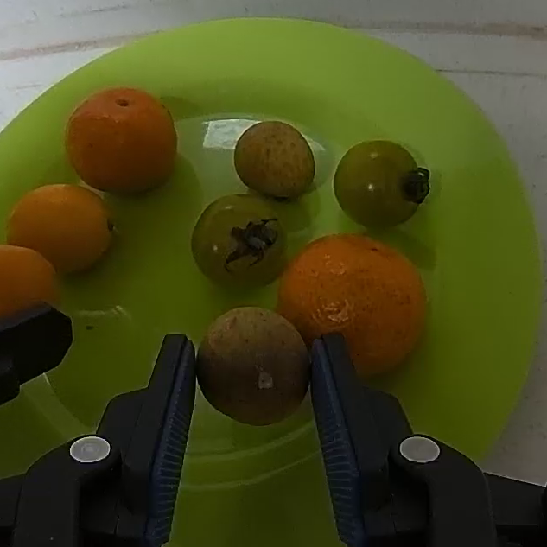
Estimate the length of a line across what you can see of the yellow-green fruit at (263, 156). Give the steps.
Real size ≈ 2.8 cm
Opposite edges: (235, 149), (315, 169)
Apparent size = √((315 - 235)² + (169 - 149)²) = 82 px
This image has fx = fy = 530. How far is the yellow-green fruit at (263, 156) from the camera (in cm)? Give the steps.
Depth = focal length · real size / apparent size = 530 · 2.8 / 82 = 18.1 cm
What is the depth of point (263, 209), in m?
0.17
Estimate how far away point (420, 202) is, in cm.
16.3
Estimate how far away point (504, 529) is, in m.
0.06
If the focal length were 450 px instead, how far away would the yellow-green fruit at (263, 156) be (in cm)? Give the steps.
Depth = focal length · real size / apparent size = 450 · 2.8 / 82 = 15.4 cm
